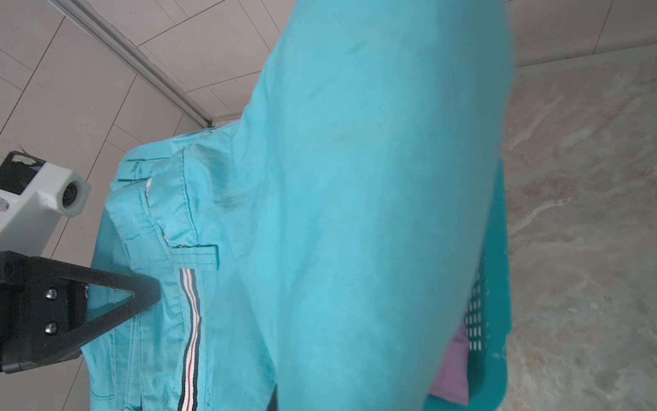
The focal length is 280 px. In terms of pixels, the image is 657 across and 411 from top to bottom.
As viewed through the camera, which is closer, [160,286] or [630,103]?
[160,286]

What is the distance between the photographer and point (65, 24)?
1.675 feet

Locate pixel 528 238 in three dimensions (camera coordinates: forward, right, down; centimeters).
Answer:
(31.8, 21.5, 3.5)

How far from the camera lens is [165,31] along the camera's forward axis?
20.31 inches

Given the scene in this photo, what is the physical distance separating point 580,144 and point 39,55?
841 mm

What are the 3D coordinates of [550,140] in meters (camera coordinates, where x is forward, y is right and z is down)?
(0.345, 0.251, -0.068)

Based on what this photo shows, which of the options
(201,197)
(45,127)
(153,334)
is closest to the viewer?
(201,197)

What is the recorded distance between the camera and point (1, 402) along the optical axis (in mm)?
425

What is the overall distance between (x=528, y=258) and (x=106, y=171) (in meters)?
0.76

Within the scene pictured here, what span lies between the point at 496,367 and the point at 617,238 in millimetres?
196

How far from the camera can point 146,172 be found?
215 mm

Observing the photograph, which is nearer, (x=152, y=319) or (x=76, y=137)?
(x=152, y=319)

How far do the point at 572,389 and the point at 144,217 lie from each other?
0.39 metres

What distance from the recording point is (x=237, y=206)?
16.6cm

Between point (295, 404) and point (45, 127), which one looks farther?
point (45, 127)

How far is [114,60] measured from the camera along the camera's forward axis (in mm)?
575

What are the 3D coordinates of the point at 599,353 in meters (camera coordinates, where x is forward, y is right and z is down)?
(0.262, 0.243, 0.125)

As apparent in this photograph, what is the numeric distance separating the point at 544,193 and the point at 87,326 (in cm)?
44.9

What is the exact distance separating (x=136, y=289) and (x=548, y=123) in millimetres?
456

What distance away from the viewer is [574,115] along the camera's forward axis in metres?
0.34

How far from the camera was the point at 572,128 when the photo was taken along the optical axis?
1.118 ft

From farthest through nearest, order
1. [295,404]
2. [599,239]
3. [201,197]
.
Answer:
[599,239]
[201,197]
[295,404]

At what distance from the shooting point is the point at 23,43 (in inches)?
18.52
